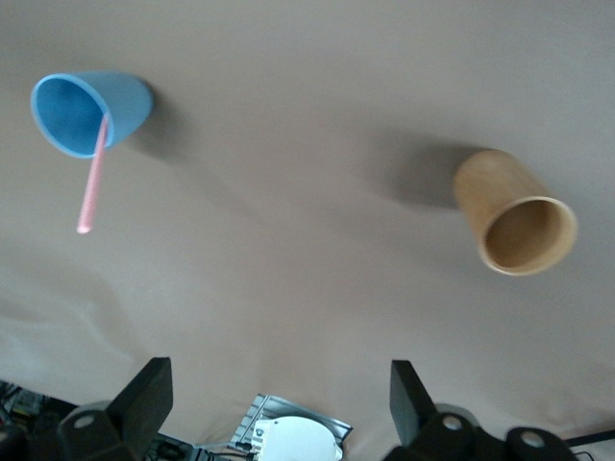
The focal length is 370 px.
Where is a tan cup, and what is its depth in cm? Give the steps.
Location: (524, 230)
Edge pixels: (457, 171), (557, 262)
Size in pixels = √((557 − 457)² + (262 − 171)²) = 135 px
Actual size ≈ 14.2 cm
Distance = focal length × actual size / size in pixels = 370 × 14.2 / 135 = 38.9 cm
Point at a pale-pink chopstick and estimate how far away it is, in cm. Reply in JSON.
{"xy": [86, 218], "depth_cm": 32.8}
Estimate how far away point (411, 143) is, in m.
0.427
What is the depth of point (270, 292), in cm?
57.0
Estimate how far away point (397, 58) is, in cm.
38.4
